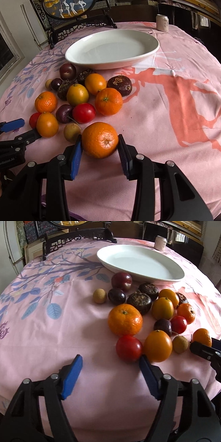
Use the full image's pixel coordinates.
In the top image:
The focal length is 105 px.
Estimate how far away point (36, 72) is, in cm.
32.4
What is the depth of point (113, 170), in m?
0.10
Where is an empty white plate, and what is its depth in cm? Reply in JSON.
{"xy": [112, 47], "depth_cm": 26.1}
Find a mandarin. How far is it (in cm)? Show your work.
Location: (100, 139)
Edge pixels: (83, 149), (116, 131)
Apparent size = √((116 − 83)² + (149 − 131)²) = 38 px
True size ≈ 3.9 cm
Distance from the camera = focal length × true size / apparent size = 105 × 3.9 / 38 = 10.8 cm
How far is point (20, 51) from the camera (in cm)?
88.4
